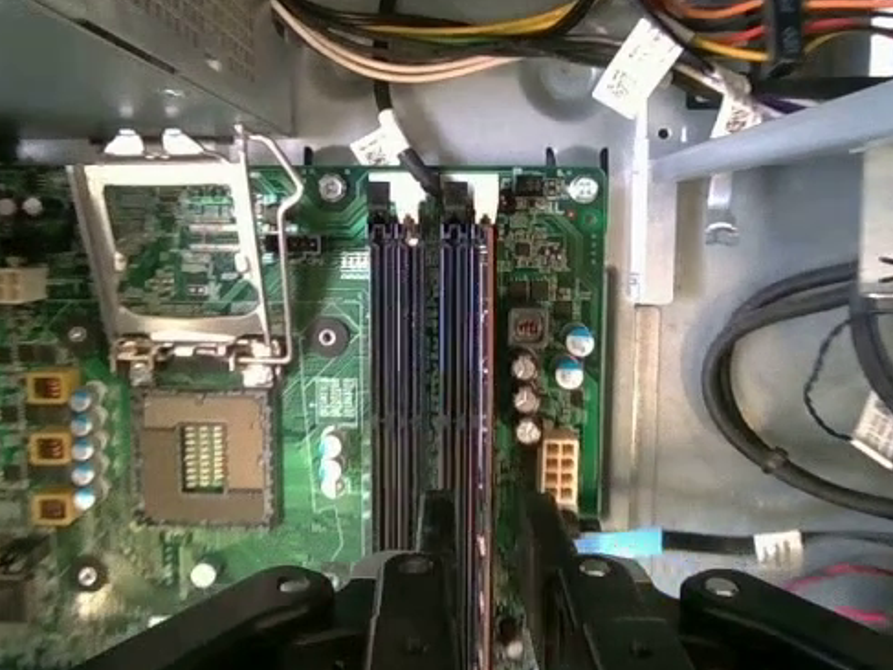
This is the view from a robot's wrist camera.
(1) Suppose the CPU socket @ x=202, y=457 stays put and the ram @ x=486, y=379 is blown away from it. Would the ram @ x=486, y=379 drift to the right in the photo?
Solution: yes
(2) Starting at the ram @ x=486, y=379 and applying the offset to the CPU socket @ x=202, y=457 twice, on which side of the CPU socket @ x=202, y=457 do you land, left or right?
Solution: left
